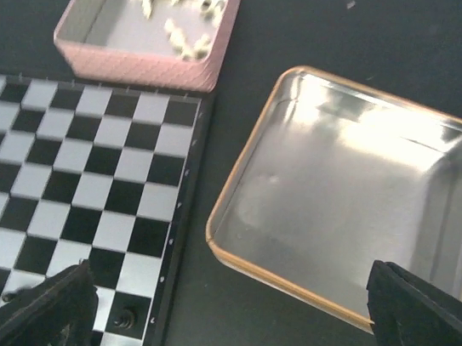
Does the end effector need a leftward or rightward shift to align with the empty gold tin at 336,183?
Answer: right
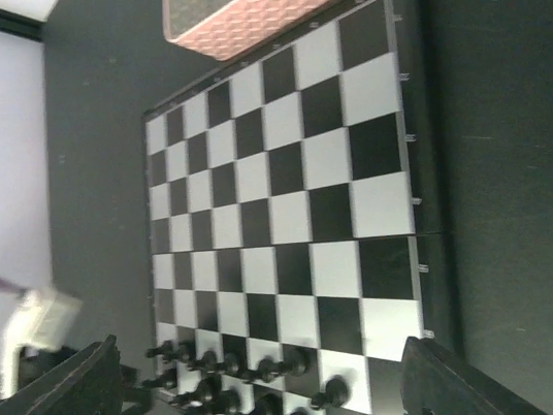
Does the end effector need a leftward or rightward shift to align with the board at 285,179?
Answer: right
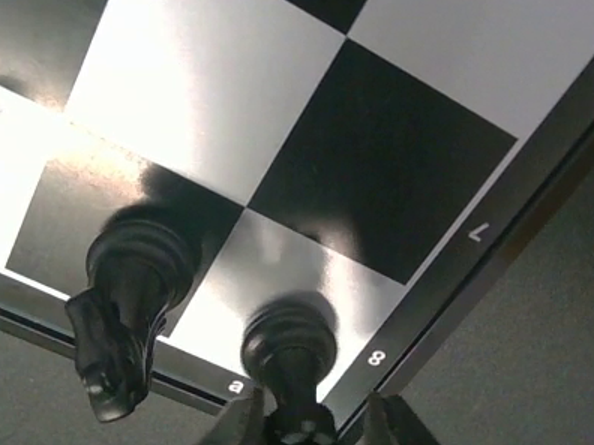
Does the end effector need a leftward or rightward shift to align with the board at 216,56?
Answer: left
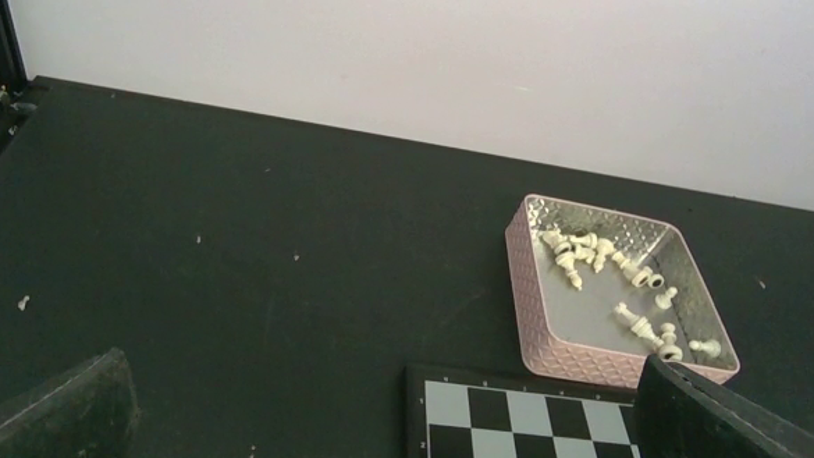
Does the end effector need a leftward or rightward shift to align with the pink tin at 533,308?
Answer: right
